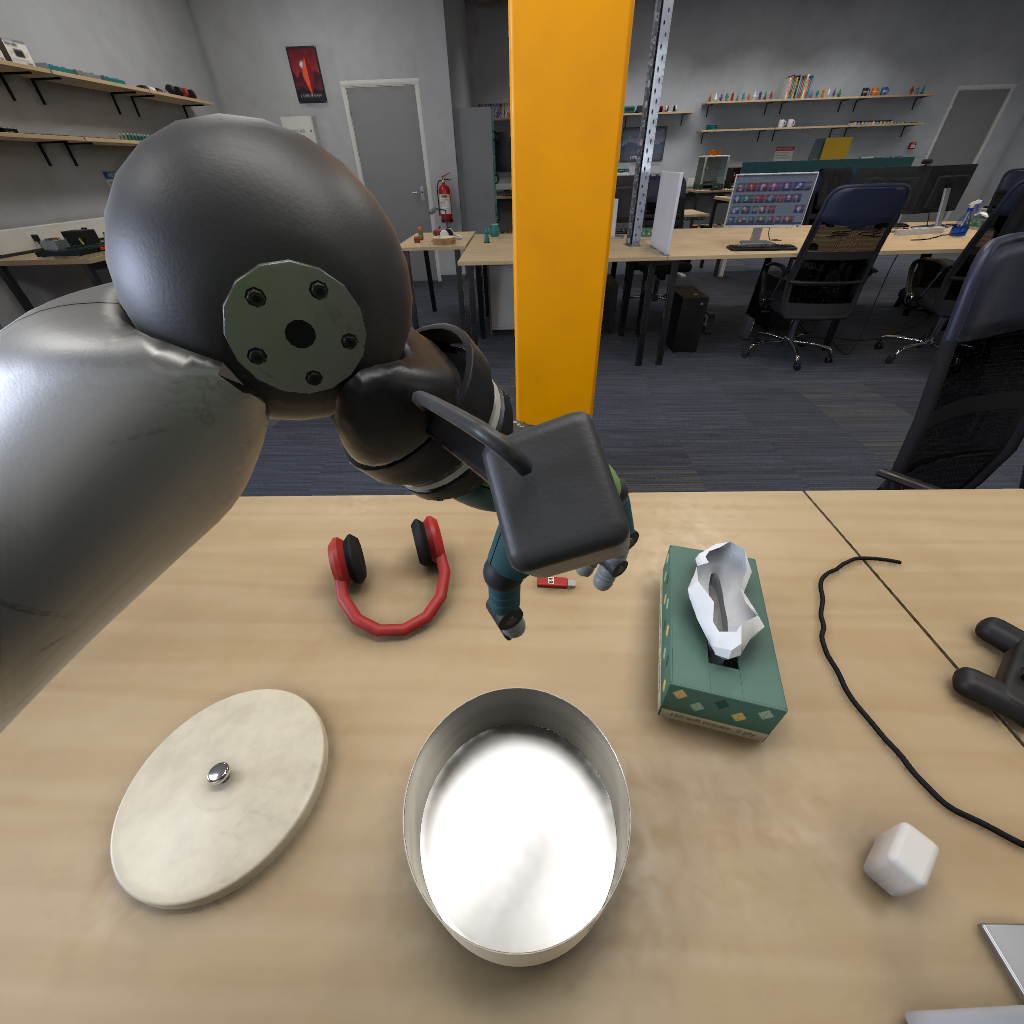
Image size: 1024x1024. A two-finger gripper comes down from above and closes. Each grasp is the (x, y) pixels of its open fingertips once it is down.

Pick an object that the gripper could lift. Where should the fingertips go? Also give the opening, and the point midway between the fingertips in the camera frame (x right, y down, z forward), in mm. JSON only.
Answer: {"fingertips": [[320, 574], [373, 558]], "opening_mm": 76, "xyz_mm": [-247, 82, 639]}

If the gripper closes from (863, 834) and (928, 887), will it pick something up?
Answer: Yes

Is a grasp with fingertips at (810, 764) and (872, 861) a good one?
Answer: No

